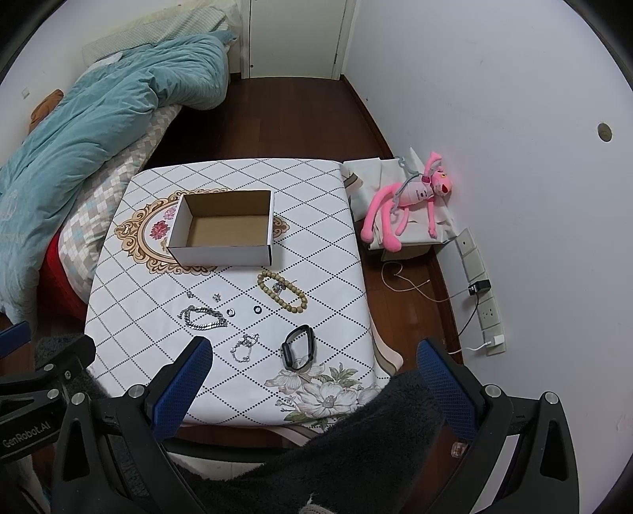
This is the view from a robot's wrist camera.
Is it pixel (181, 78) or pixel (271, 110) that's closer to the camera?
Pixel (181, 78).
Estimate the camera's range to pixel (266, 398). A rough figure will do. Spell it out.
Thirty-three centimetres.
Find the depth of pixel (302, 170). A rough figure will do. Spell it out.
Fifty-five centimetres.
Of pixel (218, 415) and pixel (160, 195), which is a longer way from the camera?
Pixel (160, 195).
